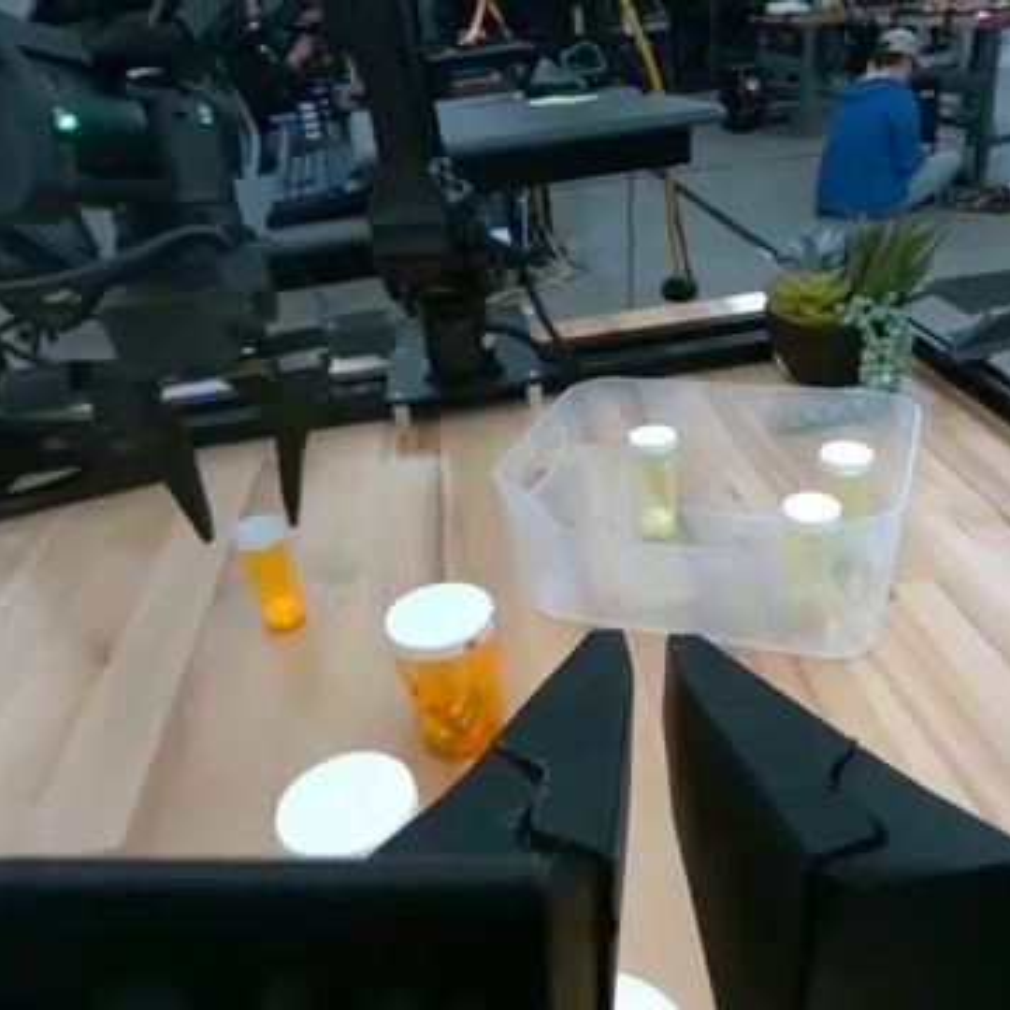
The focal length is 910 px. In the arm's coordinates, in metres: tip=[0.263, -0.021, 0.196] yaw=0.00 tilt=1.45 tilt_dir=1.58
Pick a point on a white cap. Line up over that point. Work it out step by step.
White cap: at (441, 615)
Going straight down, the gripper lands: below the picture
Offset right in the picture ≈ -0.077 m
Offset up in the picture ≈ 0.220 m
Picture right, in the arm's axes = (cos(yaw), sin(yaw)) = (cos(0.00), sin(0.00)) = (1.000, 0.000)
Picture up, in the arm's axes = (-sin(yaw), cos(yaw)) = (0.000, 1.000)
Move = offset right × picture right + offset up × picture up = -0.077 × (1.000, 0.000) + 0.220 × (0.000, 1.000) = (-0.077, 0.220) m
New position = tip + move = (0.263, -0.021) + (-0.077, 0.220) = (0.186, 0.199) m
Distance to move = √((-0.077)² + 0.220²) = 0.233 m
Lined up before the move (within 0.02 m)? 0.233 ≥ 0.02, so no
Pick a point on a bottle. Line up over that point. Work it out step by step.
Bottle: at (652, 439)
Going straight down, the gripper lands: below the picture
Offset right in the picture ≈ 0.021 m
Offset up in the picture ≈ 0.373 m
Picture right, in the arm's axes = (cos(yaw), sin(yaw)) = (cos(0.00), sin(0.00)) = (1.000, 0.000)
Picture up, in the arm's axes = (-sin(yaw), cos(yaw)) = (0.000, 1.000)
Move = offset right × picture right + offset up × picture up = 0.021 × (1.000, 0.000) + 0.373 × (0.000, 1.000) = (0.021, 0.373) m
New position = tip + move = (0.263, -0.021) + (0.021, 0.373) = (0.284, 0.352) m
Distance to move = √(0.021² + 0.373²) = 0.374 m
Lined up before the move (within 0.02 m)? 0.374 ≥ 0.02, so no
